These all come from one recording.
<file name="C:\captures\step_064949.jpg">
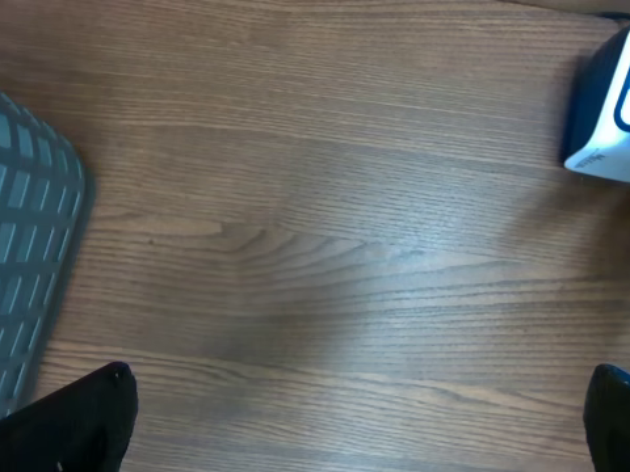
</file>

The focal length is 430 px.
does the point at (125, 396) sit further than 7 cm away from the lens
yes
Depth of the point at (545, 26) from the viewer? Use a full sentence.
Relative to the camera, the point at (545, 26) sits at a depth of 40.0 cm.
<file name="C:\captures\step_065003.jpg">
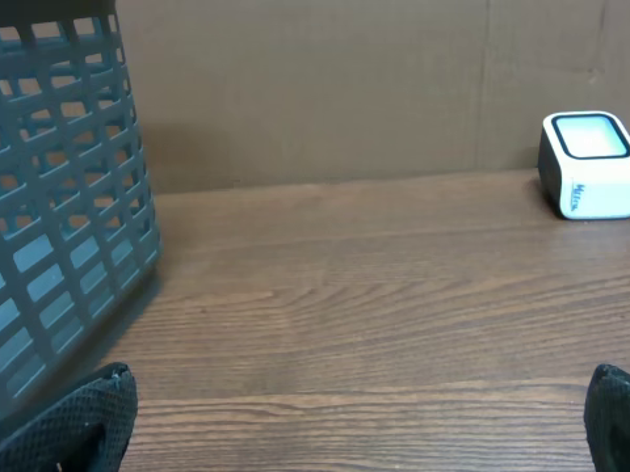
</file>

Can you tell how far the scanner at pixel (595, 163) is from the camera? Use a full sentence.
From where the picture was taken, the scanner at pixel (595, 163) is about 43.0 cm away.
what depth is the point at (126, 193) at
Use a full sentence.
In camera coordinates, the point at (126, 193) has a depth of 36.0 cm.
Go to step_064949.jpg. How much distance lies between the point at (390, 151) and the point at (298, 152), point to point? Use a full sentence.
The Euclidean distance from the point at (390, 151) to the point at (298, 152) measures 8.7 cm.
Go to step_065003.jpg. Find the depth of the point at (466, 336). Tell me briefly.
The point at (466, 336) sits 32.7 cm from the camera.
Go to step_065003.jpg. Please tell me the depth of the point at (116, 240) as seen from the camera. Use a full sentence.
The estimated depth of the point at (116, 240) from the camera is 35.0 cm.
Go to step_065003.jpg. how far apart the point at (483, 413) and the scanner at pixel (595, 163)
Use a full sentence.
The actual distance between the point at (483, 413) and the scanner at pixel (595, 163) is close to 31.9 cm.
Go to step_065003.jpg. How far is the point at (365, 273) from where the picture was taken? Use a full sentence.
The camera is separated from the point at (365, 273) by 41.6 cm.
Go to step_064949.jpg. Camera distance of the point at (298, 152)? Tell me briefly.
The depth at the point at (298, 152) is 40.6 cm.
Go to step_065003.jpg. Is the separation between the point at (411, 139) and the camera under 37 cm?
no
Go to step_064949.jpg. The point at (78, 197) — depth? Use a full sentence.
The distance between the lens and the point at (78, 197) is 37.3 cm.
